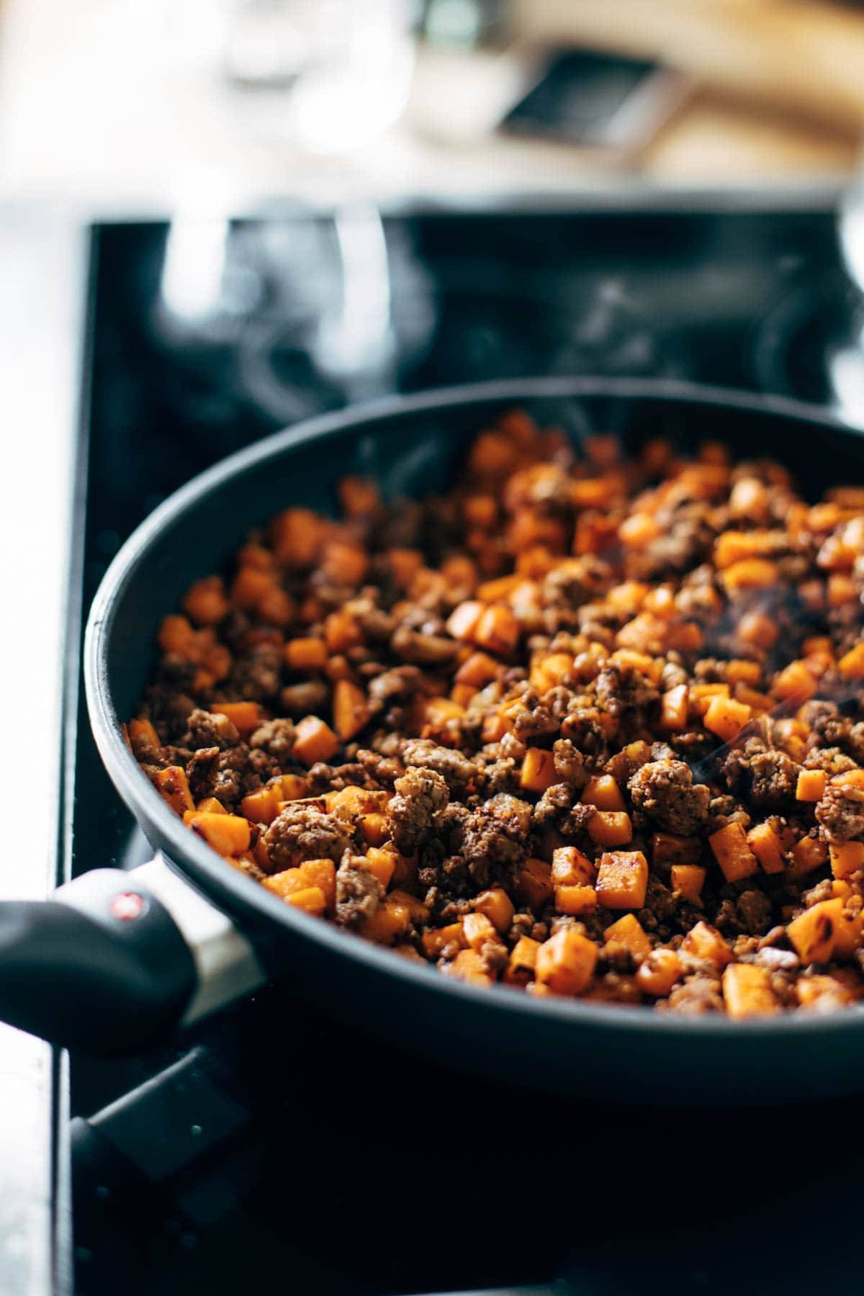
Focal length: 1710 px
Tell me which of the blurred black object located at column 597, row 100 and pixel column 3, row 618 is more distant from the lens.
As for the blurred black object located at column 597, row 100 and pixel column 3, row 618, the farther away is the blurred black object located at column 597, row 100.
Estimate how far from the lens pixel column 8, row 133 is. Measure in cm.
Pixel column 8, row 133 lies at roughly 90.1 cm from the camera.
How far is pixel column 817, row 934 from pixel column 651, row 531 (cm)?
Going straight from pixel column 817, row 934 to pixel column 651, row 531 covers 17.9 cm.
